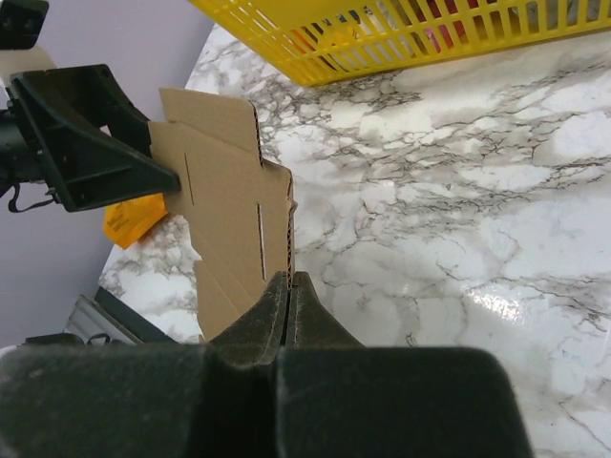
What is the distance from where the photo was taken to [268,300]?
0.359ft

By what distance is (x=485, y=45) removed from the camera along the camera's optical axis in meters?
0.371

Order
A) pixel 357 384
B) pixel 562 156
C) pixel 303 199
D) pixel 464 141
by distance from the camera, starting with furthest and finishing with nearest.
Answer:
pixel 303 199
pixel 464 141
pixel 562 156
pixel 357 384

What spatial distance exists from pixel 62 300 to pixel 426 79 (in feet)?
2.421

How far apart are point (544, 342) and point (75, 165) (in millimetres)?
375

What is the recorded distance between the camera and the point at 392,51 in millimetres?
412

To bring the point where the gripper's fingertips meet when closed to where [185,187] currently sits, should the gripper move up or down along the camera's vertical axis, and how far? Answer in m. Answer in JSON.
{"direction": "up", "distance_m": 0.051}

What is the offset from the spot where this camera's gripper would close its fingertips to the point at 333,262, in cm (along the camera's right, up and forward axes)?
(3.4, -1.5, 26.4)

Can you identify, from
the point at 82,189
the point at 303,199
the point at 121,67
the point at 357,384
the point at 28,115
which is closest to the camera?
the point at 357,384

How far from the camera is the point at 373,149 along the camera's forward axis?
0.433 m

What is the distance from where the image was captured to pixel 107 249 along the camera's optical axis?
757 mm

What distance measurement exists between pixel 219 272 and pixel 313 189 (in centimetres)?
24.5

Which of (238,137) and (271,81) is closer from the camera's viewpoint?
(238,137)

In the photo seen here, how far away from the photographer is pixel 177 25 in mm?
779

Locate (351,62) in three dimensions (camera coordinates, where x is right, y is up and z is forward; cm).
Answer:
(5.3, 20.3, 45.0)

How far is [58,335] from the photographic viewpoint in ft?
1.590

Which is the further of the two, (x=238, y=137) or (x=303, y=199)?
(x=303, y=199)

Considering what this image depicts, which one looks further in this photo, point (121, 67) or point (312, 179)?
point (121, 67)

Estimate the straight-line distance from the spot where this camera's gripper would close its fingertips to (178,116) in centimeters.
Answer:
15.4

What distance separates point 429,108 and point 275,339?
0.387 meters

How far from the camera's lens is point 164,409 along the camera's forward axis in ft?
0.101

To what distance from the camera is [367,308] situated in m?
0.371

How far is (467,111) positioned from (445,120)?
23mm

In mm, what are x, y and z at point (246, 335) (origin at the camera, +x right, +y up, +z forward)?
(-14, -24, 84)

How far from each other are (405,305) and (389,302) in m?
0.016

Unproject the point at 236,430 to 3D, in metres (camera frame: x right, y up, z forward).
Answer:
(-0.010, -0.027, 0.051)

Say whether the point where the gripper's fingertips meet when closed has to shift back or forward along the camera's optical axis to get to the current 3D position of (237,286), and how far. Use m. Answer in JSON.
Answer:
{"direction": "forward", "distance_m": 0.069}
